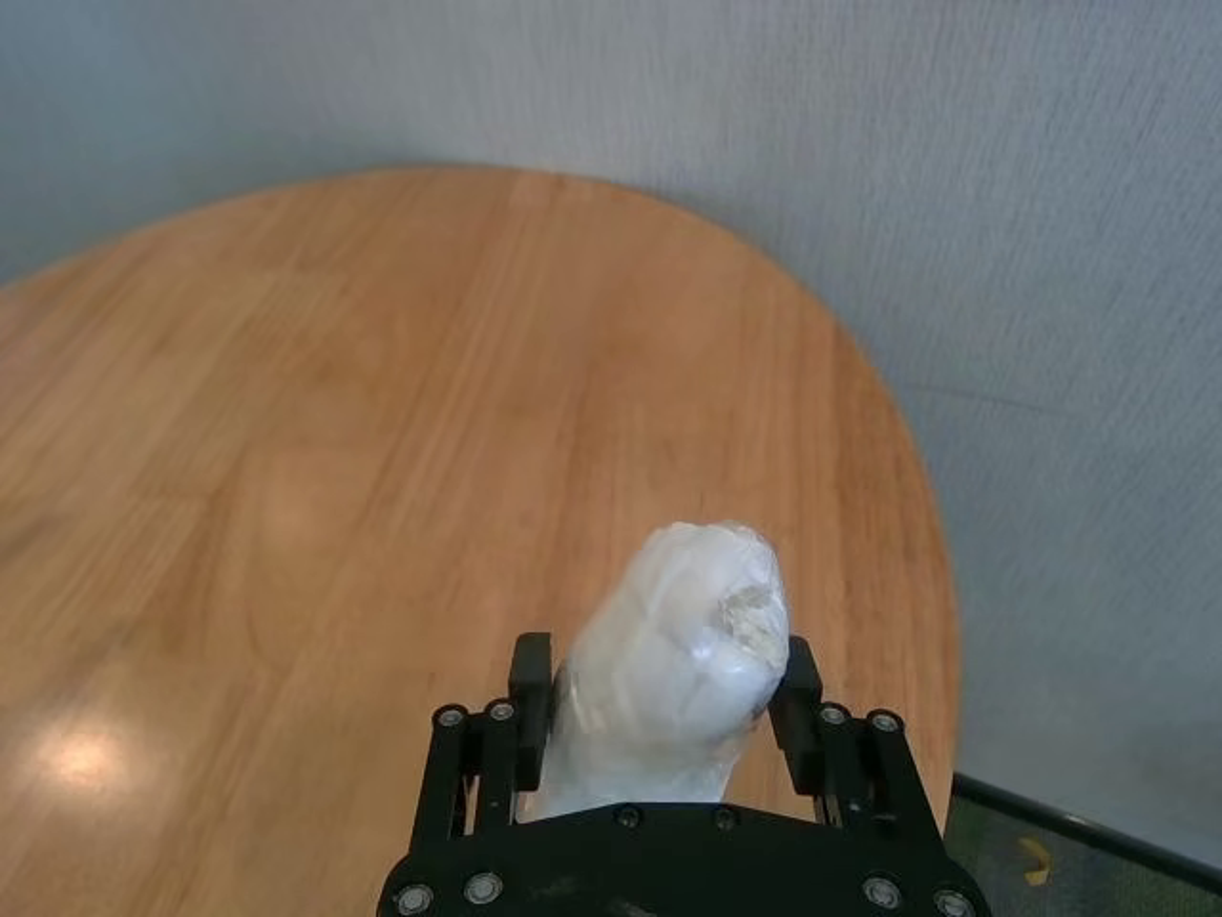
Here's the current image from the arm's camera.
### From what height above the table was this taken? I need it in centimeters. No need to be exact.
25 centimetres

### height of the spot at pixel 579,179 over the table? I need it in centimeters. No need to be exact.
0 centimetres

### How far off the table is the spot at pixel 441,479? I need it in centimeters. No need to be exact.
0 centimetres

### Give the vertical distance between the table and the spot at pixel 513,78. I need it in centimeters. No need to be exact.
6 centimetres

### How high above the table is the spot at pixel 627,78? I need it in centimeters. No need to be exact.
6 centimetres

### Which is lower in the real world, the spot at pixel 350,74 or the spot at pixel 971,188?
The spot at pixel 971,188

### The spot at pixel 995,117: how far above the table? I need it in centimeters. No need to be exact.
6 centimetres

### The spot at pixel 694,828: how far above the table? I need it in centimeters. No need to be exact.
13 centimetres

